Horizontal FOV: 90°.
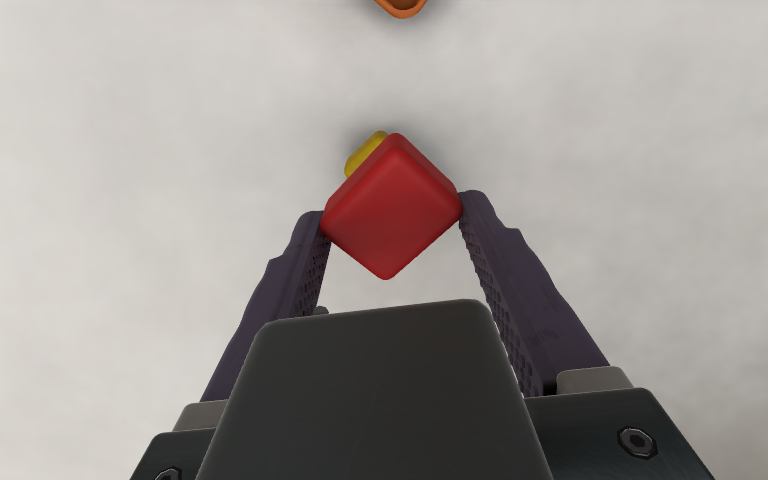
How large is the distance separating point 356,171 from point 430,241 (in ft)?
0.140

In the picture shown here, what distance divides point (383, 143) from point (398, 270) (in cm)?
5.2

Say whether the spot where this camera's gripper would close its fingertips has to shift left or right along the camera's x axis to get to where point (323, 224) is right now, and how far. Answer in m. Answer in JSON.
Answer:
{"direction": "left", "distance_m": 0.028}

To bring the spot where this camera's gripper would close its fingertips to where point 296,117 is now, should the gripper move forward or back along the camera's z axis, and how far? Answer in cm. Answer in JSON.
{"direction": "forward", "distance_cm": 3.9}

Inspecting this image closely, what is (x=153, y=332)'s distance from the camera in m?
0.281

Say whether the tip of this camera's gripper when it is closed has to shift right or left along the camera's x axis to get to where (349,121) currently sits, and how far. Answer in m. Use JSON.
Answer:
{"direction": "left", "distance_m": 0.022}

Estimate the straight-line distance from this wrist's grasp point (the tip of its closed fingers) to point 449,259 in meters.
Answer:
0.095

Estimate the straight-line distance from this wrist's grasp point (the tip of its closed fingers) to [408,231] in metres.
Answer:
0.019

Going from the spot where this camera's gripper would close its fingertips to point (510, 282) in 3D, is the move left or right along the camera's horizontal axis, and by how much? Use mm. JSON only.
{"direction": "right", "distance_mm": 30}

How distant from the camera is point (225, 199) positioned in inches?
9.08

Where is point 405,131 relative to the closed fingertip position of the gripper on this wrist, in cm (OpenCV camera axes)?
(0.8, -5.0, 4.3)

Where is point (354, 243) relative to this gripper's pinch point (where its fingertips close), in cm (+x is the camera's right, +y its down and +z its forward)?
(-1.6, 1.1, -1.4)

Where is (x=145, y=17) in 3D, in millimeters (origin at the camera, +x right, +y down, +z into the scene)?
(-114, -107, 185)

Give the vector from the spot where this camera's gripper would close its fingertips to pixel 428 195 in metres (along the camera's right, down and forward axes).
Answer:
(0.013, -0.007, -0.024)

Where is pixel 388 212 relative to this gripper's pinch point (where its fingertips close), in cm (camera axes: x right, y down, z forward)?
(-0.2, -0.1, -2.1)

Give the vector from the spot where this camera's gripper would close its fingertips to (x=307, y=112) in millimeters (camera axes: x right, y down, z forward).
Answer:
(-45, -59, 38)

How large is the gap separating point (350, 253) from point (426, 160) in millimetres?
49

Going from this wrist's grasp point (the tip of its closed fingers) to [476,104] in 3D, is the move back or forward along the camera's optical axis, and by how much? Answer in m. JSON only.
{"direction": "forward", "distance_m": 0.037}

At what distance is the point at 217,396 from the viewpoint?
0.083 metres

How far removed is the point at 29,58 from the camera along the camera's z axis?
7.59 inches
